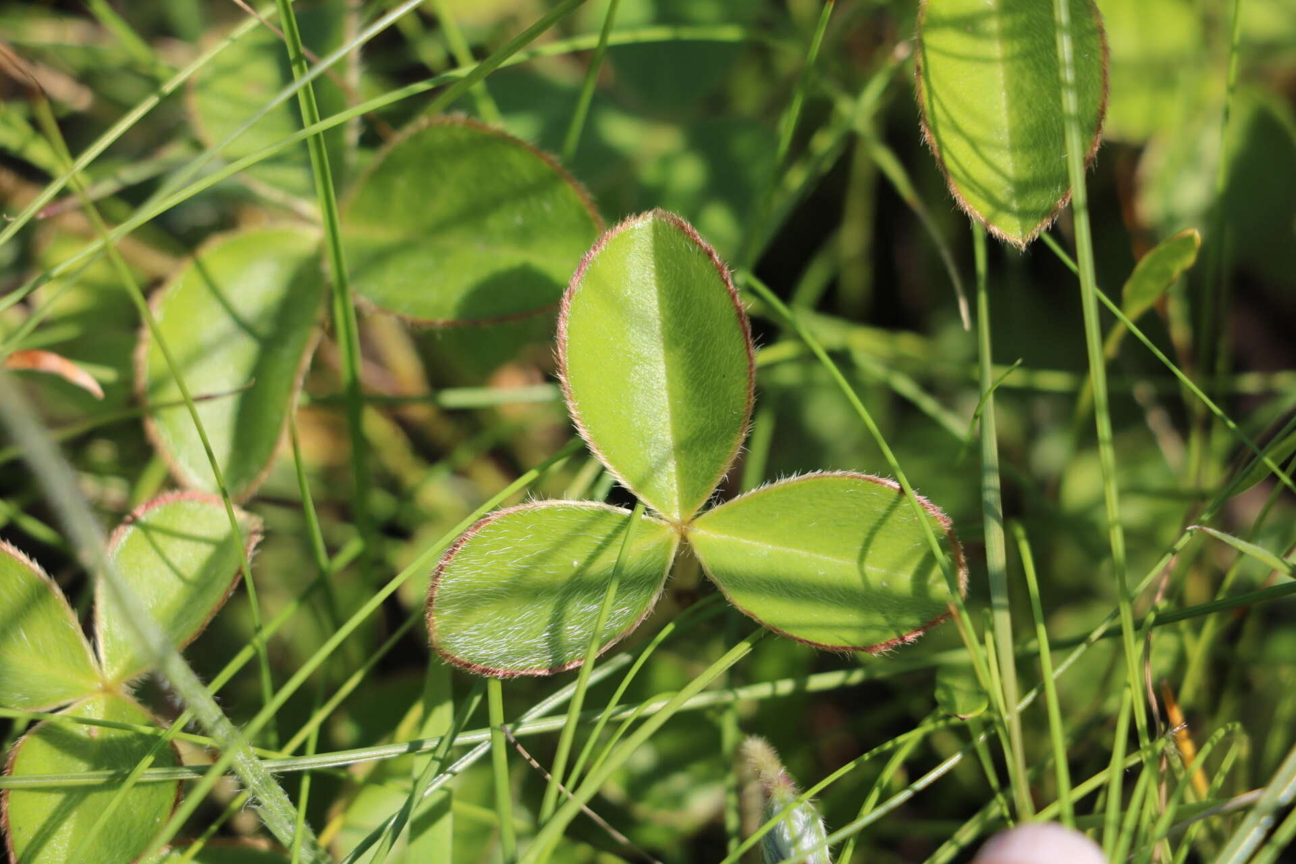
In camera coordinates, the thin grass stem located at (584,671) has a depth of 9.9 cm.
